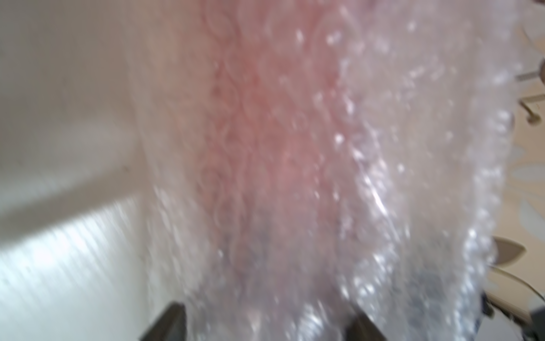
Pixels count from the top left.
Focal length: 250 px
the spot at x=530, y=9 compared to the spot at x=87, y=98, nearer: the spot at x=87, y=98
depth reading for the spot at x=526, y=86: 45.7 cm
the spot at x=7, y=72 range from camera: 7.5 cm
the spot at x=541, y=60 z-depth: 43.4 cm
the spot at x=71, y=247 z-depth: 10.2 cm
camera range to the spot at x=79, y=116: 9.2 cm
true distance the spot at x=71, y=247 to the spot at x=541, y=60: 65.9 cm
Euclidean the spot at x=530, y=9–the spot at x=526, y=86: 11.6 cm
